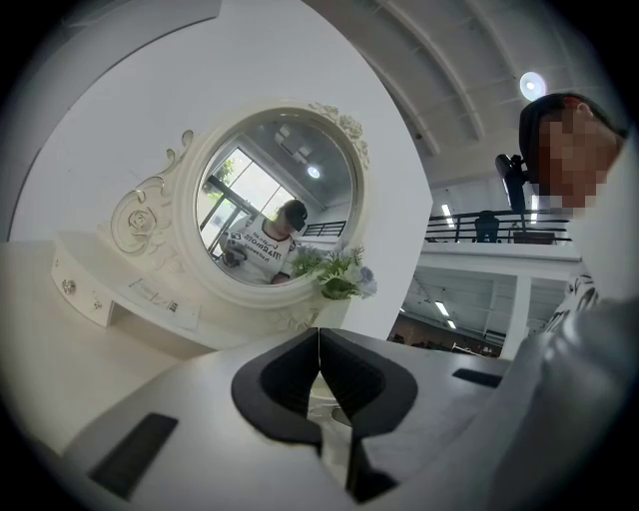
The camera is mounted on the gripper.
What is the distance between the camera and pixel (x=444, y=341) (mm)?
About 3875 mm.
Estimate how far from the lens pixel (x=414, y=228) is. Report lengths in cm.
About 79.3 cm.
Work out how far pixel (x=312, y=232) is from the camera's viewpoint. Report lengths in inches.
About 18.5 in.
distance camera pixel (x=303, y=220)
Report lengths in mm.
About 452 mm.
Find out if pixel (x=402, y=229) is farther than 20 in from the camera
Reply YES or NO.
YES.
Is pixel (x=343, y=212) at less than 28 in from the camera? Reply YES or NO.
YES.
